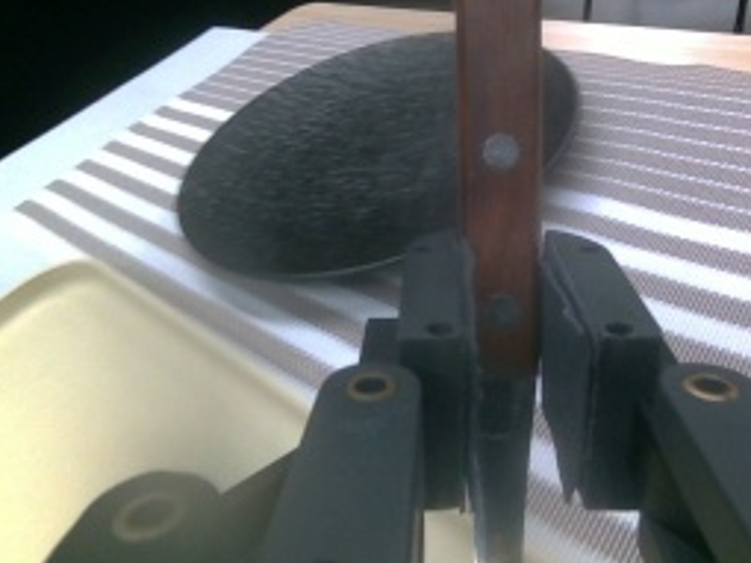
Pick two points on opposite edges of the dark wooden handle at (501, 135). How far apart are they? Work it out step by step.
Real span ≈ 1.1 cm
Edge pixels: (460, 135), (540, 135)
Span in the image = 540 − 460 = 80 px
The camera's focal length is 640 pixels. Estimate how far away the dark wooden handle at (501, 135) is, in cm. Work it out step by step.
Depth = focal length × real span ÷ span in the image = 640 × 1.1 ÷ 80 = 8.8 cm
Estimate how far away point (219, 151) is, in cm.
35.3
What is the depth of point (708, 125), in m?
0.296
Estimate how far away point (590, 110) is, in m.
0.328
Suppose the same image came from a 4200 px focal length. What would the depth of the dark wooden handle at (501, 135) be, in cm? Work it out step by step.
Depth = focal length × real span ÷ span in the image = 4200 × 1.1 ÷ 80 = 57.8 cm
